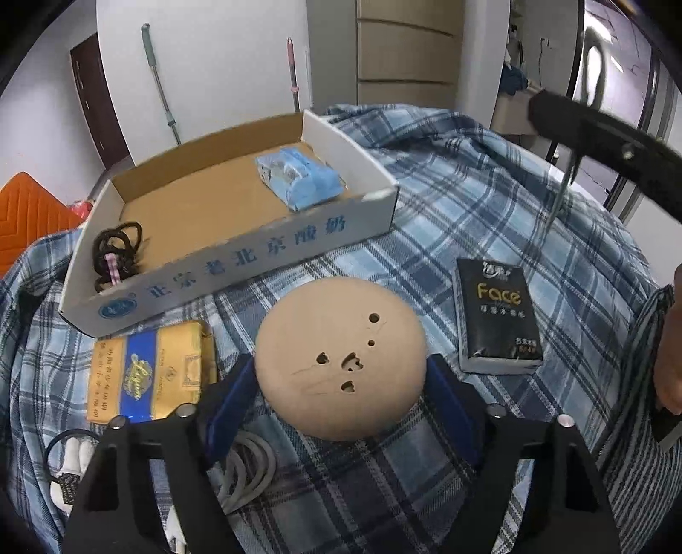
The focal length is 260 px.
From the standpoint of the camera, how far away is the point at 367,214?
0.156 metres

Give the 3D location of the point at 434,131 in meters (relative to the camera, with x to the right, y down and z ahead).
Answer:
(0.102, -0.169, 0.234)

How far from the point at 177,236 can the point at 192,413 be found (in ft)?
0.539

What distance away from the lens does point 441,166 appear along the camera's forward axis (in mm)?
248

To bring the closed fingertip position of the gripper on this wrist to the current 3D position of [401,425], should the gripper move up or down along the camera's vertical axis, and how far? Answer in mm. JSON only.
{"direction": "down", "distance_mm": 28}

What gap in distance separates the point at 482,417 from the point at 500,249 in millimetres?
148

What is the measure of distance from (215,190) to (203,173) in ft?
0.158

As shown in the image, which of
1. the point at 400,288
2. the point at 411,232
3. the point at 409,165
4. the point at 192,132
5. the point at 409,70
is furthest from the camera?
the point at 192,132

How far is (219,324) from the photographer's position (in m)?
0.136

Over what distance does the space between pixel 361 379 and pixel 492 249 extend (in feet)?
0.485

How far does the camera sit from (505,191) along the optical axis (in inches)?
8.05

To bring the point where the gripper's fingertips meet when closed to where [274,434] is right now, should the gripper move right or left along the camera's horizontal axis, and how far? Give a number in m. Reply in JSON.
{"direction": "left", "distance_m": 0.030}

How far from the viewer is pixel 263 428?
104 mm

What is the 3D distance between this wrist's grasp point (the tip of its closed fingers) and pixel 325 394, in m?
0.042

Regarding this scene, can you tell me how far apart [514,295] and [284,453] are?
141mm

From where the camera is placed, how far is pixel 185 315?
13.8cm

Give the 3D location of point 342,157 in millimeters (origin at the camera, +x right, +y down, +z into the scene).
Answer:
(1, -111, 205)

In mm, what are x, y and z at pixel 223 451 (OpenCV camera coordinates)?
(-39, 55, 69)

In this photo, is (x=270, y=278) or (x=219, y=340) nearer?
(x=219, y=340)

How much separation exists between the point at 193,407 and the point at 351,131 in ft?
0.945

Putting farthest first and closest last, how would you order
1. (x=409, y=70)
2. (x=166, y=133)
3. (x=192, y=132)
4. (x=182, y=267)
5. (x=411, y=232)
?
(x=192, y=132), (x=166, y=133), (x=409, y=70), (x=411, y=232), (x=182, y=267)

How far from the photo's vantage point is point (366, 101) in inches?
30.68

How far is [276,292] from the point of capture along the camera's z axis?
152mm

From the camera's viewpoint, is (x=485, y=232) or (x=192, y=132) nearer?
(x=485, y=232)

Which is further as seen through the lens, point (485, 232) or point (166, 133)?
point (166, 133)

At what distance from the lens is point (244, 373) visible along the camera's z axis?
0.097 m

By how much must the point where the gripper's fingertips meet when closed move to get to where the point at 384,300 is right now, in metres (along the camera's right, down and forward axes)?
(0.019, -0.029, -0.018)
